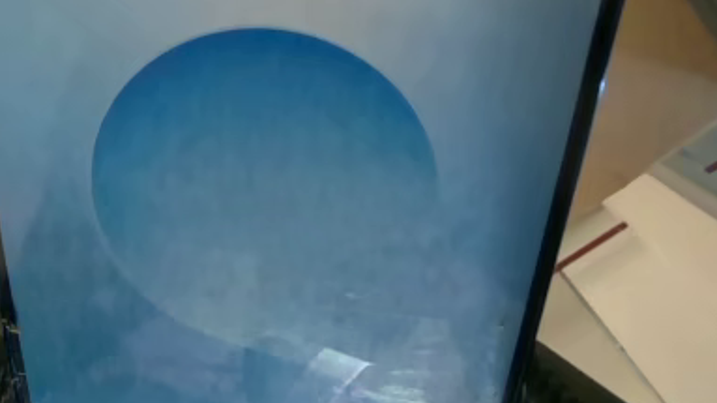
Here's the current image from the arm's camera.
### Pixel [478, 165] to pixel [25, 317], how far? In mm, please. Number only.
65

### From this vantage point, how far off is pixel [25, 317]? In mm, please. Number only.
82

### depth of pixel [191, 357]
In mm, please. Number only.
87

